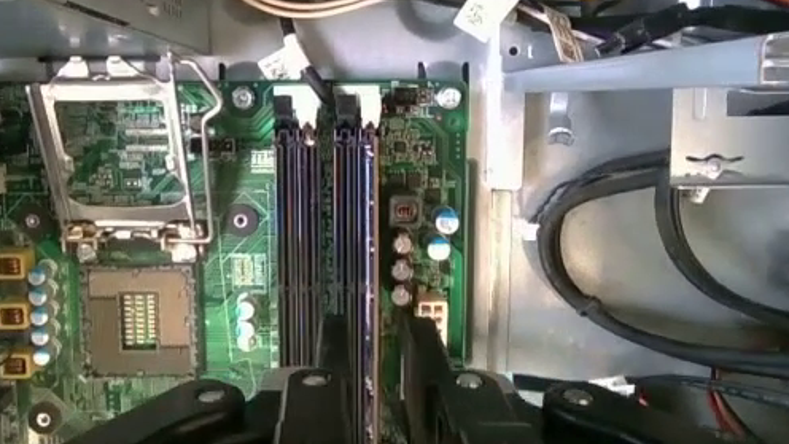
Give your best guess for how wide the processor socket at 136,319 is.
3.9 centimetres.

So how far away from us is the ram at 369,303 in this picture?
21.1 centimetres.

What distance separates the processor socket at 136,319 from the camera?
22.6 centimetres.

